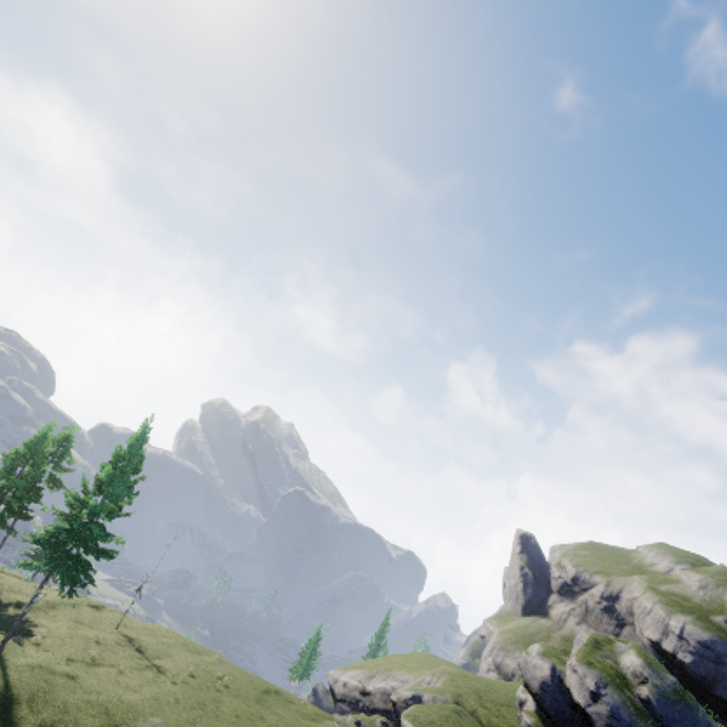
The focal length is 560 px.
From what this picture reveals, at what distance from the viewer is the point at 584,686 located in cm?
3079

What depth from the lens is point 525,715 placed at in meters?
34.3

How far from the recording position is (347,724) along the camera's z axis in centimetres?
4267

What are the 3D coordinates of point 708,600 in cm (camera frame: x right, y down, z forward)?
(3705, 2568, 5315)

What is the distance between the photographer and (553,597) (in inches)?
2603

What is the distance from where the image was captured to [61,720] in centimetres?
2942

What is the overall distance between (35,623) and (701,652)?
5591 centimetres

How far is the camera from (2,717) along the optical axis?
27.7 metres

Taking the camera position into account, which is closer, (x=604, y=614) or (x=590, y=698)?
(x=590, y=698)

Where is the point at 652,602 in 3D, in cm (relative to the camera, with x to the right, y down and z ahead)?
(3050, 2539, 5276)

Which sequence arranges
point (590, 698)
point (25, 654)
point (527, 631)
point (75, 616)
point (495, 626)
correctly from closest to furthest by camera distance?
point (590, 698), point (25, 654), point (75, 616), point (527, 631), point (495, 626)

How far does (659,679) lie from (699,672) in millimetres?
20784

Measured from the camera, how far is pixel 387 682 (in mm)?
49316

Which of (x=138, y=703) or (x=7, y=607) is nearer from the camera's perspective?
(x=138, y=703)

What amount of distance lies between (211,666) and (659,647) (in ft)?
138

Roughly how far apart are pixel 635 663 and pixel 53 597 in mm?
46945

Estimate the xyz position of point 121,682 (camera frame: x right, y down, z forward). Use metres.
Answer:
(-16.01, 21.88, 37.41)

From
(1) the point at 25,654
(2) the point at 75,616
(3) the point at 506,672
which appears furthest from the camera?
(3) the point at 506,672

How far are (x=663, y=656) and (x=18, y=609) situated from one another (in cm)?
5699

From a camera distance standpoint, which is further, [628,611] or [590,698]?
[628,611]

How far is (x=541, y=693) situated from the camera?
34.0m

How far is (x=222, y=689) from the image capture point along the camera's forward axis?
42311mm

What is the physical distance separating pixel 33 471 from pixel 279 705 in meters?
27.9
